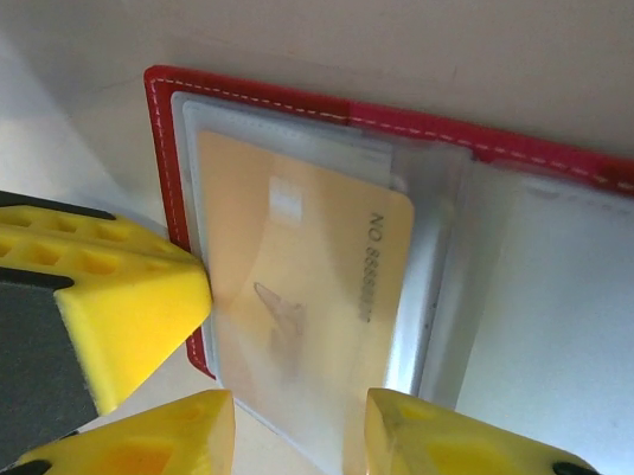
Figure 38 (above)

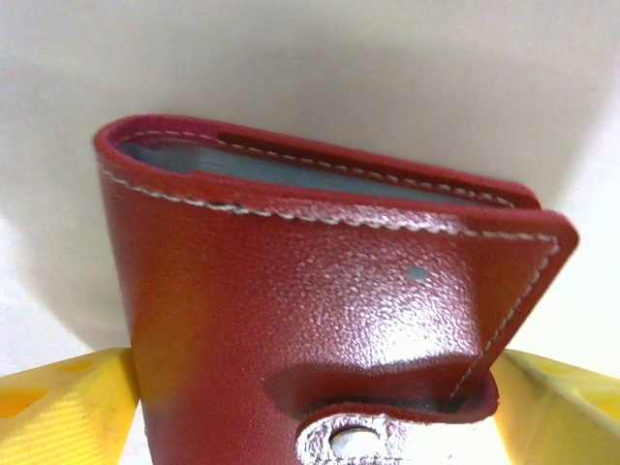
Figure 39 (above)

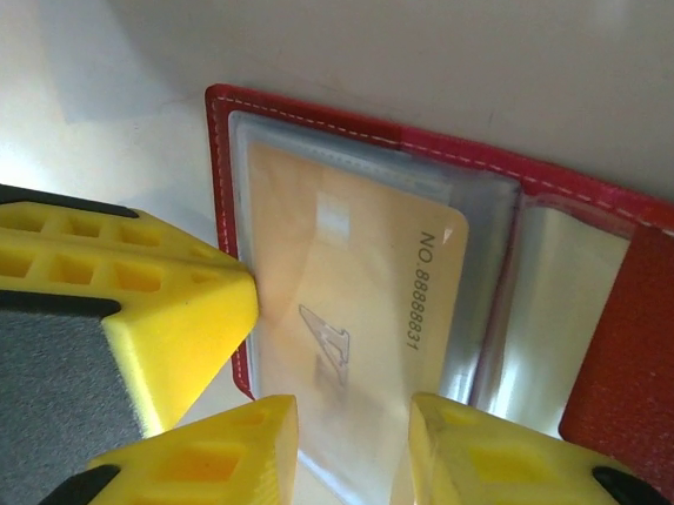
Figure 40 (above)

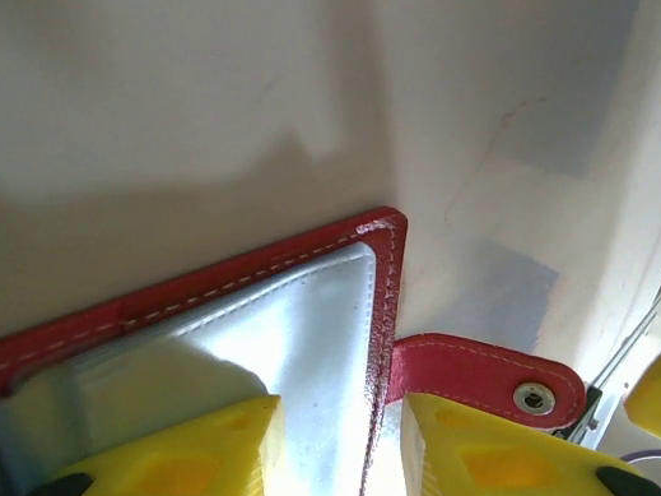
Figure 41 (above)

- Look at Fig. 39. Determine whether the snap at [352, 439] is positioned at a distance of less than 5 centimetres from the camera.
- Nope
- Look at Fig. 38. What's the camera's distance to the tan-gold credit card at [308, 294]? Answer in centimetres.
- The tan-gold credit card at [308, 294] sits about 10.5 centimetres away.
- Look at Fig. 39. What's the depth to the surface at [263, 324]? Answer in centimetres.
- Roughly 6.9 centimetres.
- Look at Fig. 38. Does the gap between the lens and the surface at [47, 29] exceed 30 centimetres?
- Nope
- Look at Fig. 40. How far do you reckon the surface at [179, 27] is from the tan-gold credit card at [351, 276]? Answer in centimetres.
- That's roughly 8.9 centimetres.
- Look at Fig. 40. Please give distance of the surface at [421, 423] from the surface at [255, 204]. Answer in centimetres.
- I'd say 6.3 centimetres.
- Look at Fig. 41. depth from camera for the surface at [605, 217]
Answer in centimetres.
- It's 23.3 centimetres away.
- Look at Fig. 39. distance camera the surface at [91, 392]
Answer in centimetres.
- Approximately 7.5 centimetres.
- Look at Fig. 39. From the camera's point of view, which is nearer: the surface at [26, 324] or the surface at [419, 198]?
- Pretty sure it's the surface at [419, 198].
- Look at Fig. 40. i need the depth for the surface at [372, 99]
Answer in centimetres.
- It's 9.1 centimetres away.
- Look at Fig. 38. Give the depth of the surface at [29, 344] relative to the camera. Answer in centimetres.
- 9.5 centimetres.
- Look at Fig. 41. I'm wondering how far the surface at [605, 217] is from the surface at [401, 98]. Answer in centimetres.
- That's roughly 18.4 centimetres.
